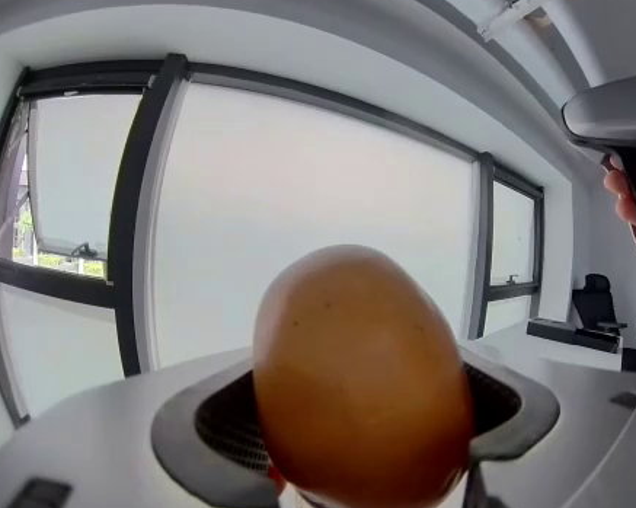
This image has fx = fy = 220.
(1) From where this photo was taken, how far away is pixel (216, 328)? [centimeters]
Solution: Depth: 78.7 centimeters.
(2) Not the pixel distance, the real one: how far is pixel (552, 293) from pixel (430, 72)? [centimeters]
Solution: Roughly 186.9 centimeters in a straight line.
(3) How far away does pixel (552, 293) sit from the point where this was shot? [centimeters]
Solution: I'd say 114.5 centimeters.
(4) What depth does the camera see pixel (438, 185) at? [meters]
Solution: Approximately 1.013 meters.
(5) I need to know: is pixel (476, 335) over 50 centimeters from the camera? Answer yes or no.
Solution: Yes
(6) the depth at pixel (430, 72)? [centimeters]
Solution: 56.3 centimeters or so.
